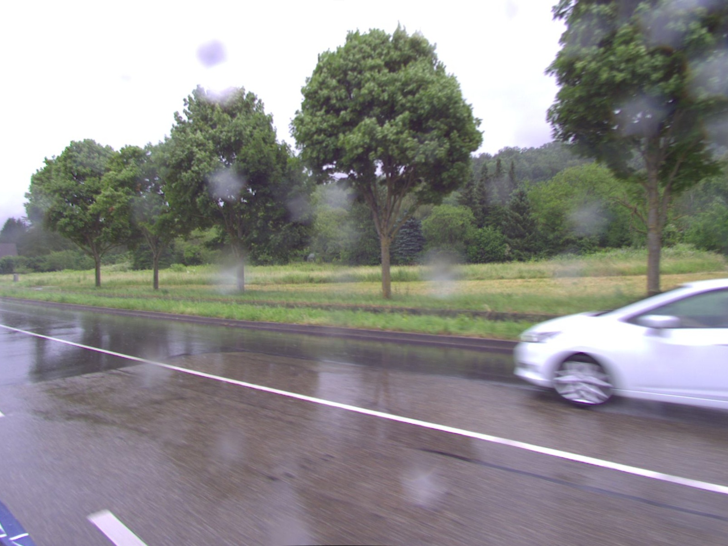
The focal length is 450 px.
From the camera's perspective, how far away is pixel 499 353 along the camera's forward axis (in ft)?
31.6

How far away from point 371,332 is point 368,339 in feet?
0.61

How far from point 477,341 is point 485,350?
28 cm

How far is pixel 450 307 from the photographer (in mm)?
15992

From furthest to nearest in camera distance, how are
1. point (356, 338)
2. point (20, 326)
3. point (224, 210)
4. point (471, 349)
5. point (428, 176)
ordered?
point (224, 210) → point (428, 176) → point (20, 326) → point (356, 338) → point (471, 349)

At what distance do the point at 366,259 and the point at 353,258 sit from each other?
2399mm

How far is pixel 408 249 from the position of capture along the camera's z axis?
234 feet

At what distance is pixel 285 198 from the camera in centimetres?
2289

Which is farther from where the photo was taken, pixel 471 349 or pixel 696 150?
pixel 696 150

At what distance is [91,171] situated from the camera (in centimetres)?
3391

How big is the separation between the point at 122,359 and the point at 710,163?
122 ft

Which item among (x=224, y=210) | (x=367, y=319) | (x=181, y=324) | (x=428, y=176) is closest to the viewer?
(x=367, y=319)

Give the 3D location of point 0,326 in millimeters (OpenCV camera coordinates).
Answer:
(-11106, 1599, 13350)

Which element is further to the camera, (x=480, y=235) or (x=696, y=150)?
(x=480, y=235)

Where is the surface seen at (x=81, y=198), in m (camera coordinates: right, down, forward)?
(-22.76, -5.82, 35.52)

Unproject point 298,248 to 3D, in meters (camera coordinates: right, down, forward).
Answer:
(-3.94, -1.41, 27.02)

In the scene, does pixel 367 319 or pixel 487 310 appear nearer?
pixel 367 319

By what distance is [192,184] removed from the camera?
22246 mm

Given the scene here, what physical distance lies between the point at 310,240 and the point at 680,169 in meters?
17.9

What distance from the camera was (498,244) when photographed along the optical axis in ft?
215

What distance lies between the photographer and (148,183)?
3068 centimetres

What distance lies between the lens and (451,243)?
69.5 meters

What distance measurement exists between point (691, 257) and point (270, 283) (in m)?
38.5
